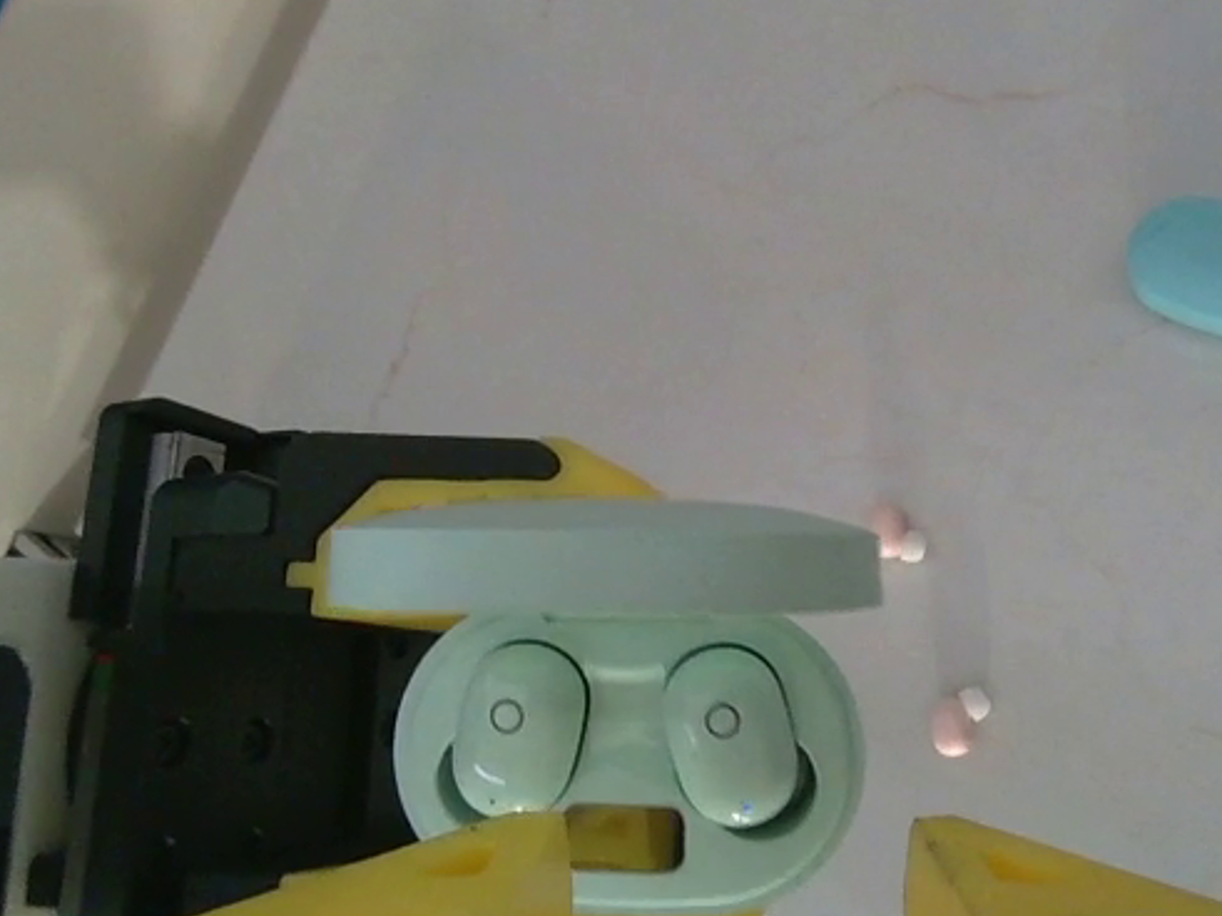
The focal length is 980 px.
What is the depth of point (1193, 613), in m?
0.34
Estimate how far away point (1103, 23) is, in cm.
39.4
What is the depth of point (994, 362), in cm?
38.8
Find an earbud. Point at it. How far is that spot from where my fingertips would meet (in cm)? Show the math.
Where the fingertips would meet: at (738, 860), depth ≈ 9.4 cm
Earbud: at (521, 715), depth ≈ 11.7 cm
Forward = object depth - fingertip depth = 11.7 - 9.4 = 2.3 cm
Right of the fingertips ≈ -2.6 cm
Down from the fingertips ≈ -0.9 cm
Total distance = √(forward² + right² + down²) = √(2.3² + (-2.6)² + (-0.9)²) = 3.6 cm
